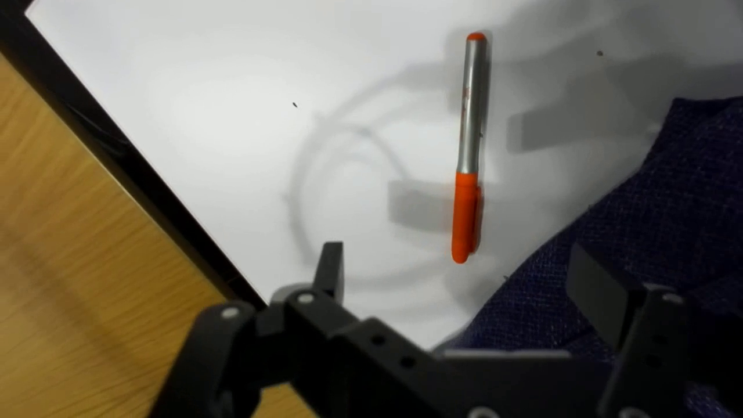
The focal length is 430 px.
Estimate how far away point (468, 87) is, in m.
0.231
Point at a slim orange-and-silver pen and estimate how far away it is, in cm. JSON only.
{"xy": [469, 133], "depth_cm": 24.1}
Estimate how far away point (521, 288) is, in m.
0.263
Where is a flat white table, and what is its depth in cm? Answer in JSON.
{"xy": [203, 116], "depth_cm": 27.3}
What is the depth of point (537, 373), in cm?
9.0
